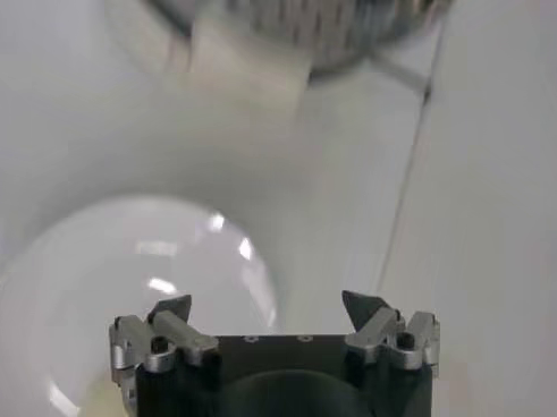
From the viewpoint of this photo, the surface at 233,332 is 45.4 centimeters away.
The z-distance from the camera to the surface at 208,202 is 44.1 centimeters.
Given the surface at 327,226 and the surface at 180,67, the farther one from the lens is the surface at 327,226.
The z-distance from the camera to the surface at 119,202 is 37.3 centimeters.
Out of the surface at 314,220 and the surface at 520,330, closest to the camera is the surface at 520,330.
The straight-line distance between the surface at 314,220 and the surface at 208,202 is 14.9 centimeters.
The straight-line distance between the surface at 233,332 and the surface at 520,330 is 30.9 centimeters.
